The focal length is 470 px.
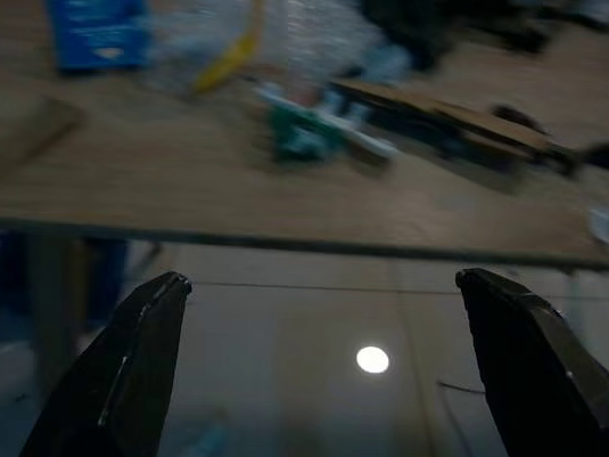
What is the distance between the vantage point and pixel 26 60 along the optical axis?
0.374m

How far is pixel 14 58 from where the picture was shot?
376 mm

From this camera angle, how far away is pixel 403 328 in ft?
3.416

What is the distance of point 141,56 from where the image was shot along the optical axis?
34.4 centimetres

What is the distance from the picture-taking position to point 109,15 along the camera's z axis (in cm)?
35.5

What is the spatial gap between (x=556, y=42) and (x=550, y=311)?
474 millimetres

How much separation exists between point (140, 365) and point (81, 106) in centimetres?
30.4

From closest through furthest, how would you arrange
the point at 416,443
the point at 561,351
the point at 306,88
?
the point at 561,351, the point at 306,88, the point at 416,443

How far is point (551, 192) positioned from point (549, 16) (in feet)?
0.890

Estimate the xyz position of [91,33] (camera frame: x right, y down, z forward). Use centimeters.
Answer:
(-16.3, -14.9, 35.1)

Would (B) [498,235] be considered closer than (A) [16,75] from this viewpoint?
Yes

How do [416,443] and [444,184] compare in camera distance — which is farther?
[416,443]

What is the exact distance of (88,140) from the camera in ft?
0.990

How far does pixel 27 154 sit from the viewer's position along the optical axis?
0.948 feet

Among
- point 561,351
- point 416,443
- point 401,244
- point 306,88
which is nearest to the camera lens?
point 561,351

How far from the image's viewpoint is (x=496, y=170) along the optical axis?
0.309 meters

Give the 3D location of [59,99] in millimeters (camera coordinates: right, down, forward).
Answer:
(-178, -93, 333)

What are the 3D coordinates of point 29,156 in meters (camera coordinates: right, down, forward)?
(-0.173, -0.045, 0.288)

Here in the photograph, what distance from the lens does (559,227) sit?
276mm

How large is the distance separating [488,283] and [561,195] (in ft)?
0.779

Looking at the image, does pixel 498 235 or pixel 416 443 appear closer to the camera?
pixel 498 235

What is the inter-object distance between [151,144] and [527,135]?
0.246m
